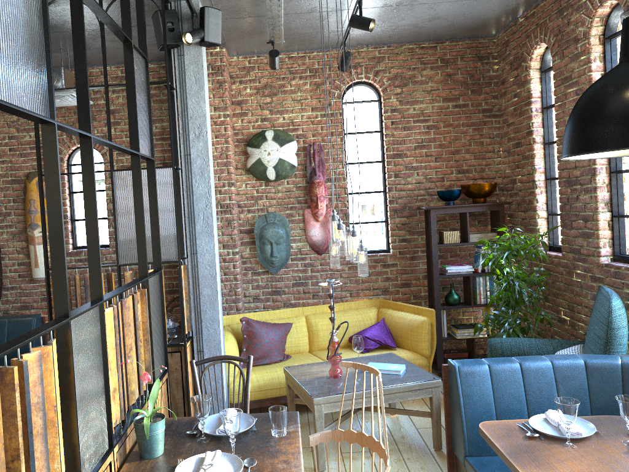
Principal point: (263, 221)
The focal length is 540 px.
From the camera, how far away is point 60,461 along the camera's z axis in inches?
67.9

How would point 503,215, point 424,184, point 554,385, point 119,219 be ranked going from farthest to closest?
point 424,184, point 503,215, point 119,219, point 554,385

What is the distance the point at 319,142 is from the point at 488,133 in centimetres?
170

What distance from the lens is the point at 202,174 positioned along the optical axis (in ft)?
13.2

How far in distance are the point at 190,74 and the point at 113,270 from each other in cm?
247

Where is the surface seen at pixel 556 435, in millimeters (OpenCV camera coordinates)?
(1307, 947, 2404)

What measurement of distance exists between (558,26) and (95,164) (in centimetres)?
442

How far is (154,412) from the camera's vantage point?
7.69ft

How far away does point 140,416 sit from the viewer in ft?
7.81

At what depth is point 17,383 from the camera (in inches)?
57.2

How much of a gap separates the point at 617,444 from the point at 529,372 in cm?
67

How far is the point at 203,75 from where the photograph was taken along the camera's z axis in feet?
13.2

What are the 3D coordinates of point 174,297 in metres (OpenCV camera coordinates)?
(-0.91, 0.78, 5.60)

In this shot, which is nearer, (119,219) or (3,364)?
(119,219)

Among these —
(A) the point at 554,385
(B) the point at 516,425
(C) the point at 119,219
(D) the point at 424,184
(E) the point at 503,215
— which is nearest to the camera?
(B) the point at 516,425

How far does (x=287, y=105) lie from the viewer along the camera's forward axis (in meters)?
5.50

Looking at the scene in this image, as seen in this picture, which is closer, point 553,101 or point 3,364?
point 553,101

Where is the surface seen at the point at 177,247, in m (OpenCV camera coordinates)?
(-0.60, 0.18, 3.80)

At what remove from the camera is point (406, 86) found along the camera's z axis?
17.9ft

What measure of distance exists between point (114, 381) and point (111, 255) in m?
3.45

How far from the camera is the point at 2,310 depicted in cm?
566

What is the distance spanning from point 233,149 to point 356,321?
209 centimetres

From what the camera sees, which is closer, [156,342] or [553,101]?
[156,342]
